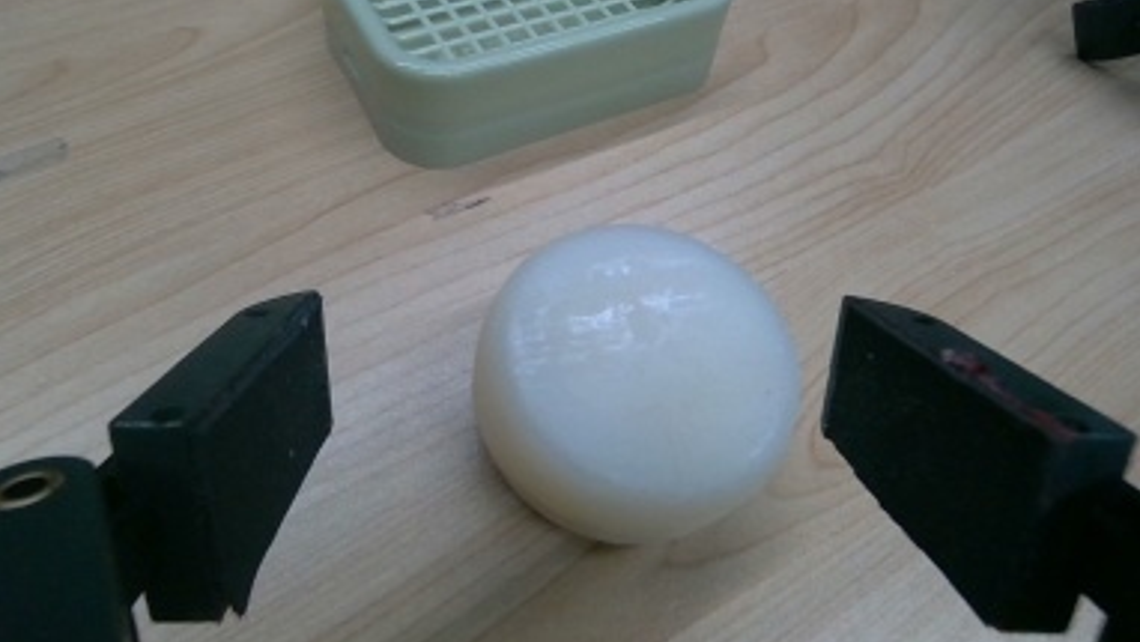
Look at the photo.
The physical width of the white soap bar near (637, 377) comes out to 0.064 m.
